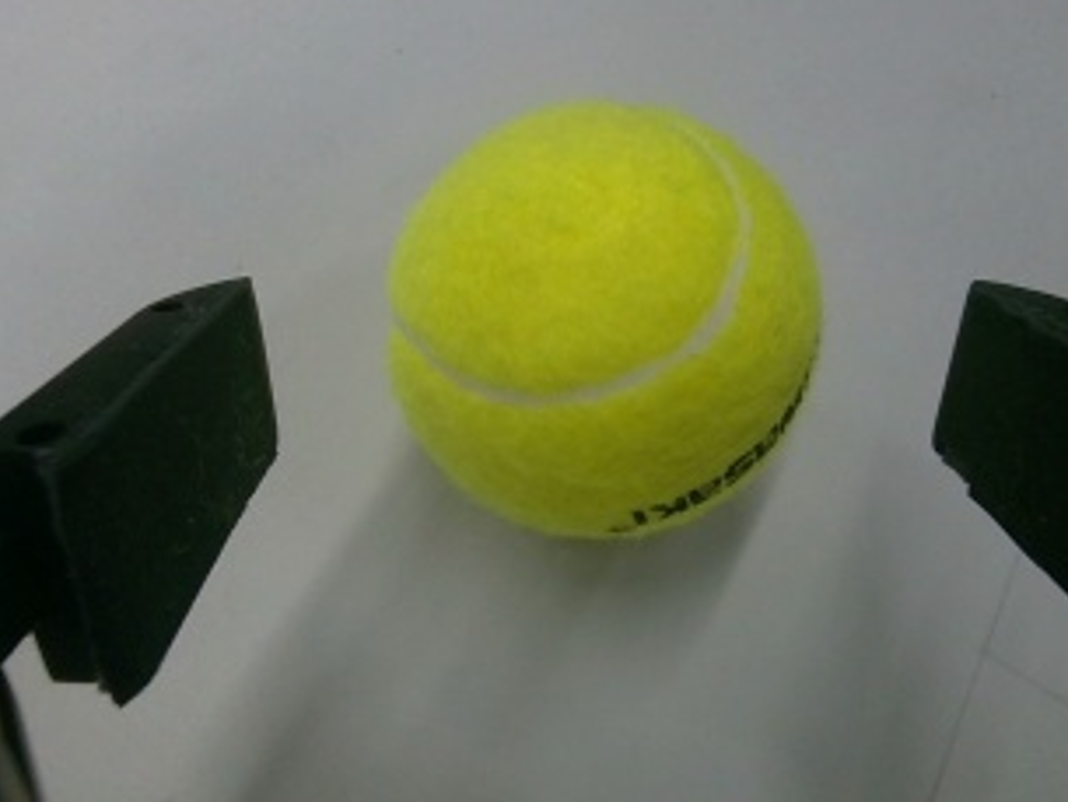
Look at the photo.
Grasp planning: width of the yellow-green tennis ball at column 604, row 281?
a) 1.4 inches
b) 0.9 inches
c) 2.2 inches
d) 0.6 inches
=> c)
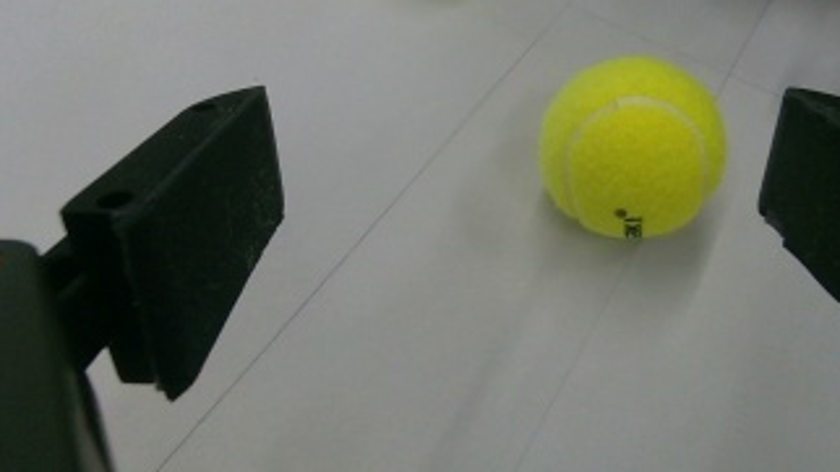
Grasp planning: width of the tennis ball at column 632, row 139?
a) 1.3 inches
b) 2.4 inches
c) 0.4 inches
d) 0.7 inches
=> b)
